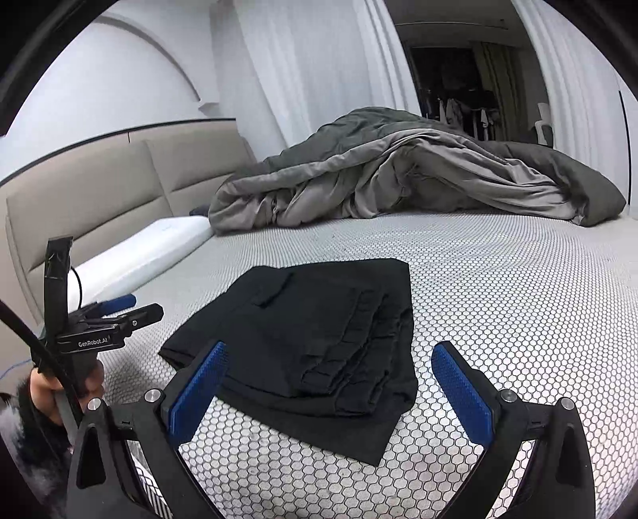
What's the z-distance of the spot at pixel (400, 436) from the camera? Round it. 18 cm
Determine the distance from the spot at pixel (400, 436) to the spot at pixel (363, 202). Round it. 70 cm
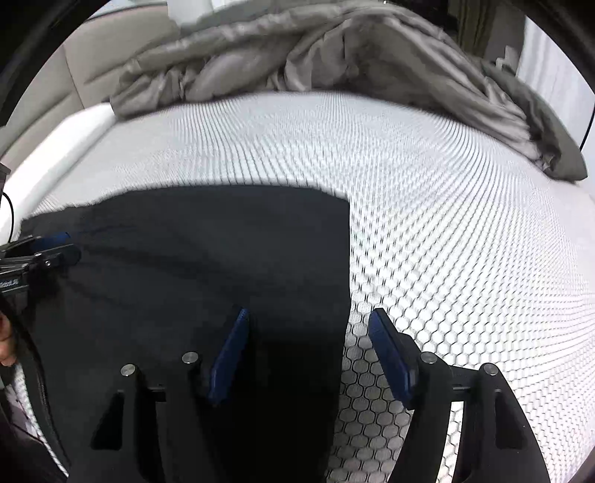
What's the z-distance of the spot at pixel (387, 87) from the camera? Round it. 43 cm
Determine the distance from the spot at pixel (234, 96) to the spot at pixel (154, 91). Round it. 26 cm
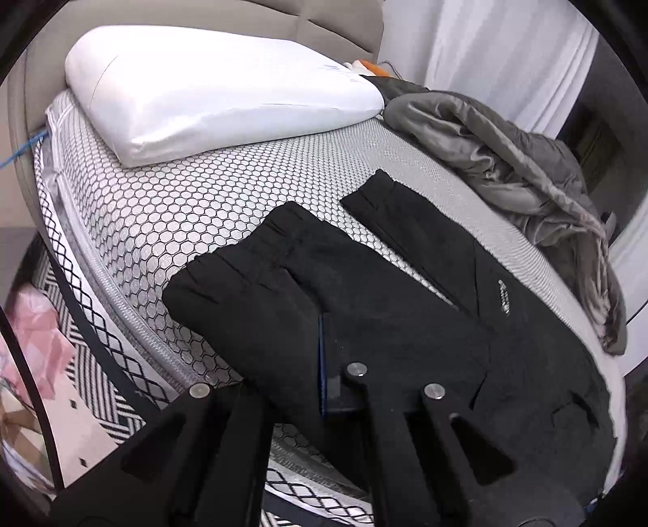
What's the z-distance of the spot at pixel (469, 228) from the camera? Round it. 42 cm
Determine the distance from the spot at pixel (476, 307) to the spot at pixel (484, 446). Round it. 26 cm
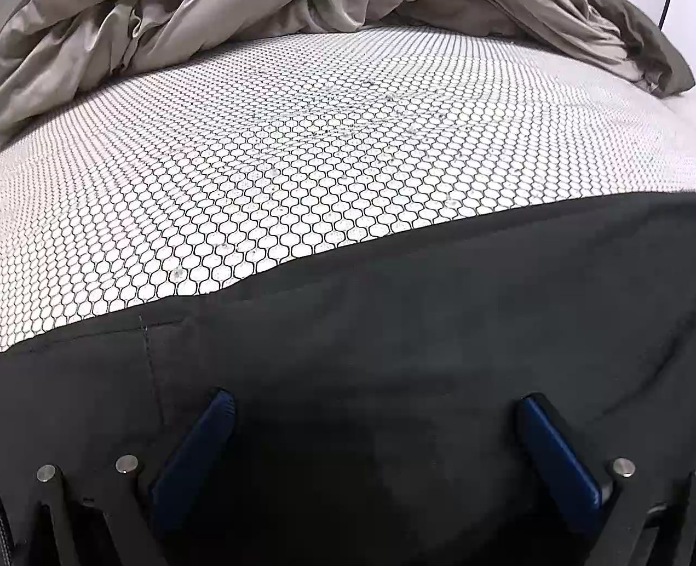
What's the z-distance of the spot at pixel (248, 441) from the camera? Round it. 12 cm
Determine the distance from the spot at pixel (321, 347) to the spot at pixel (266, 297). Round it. 3 cm
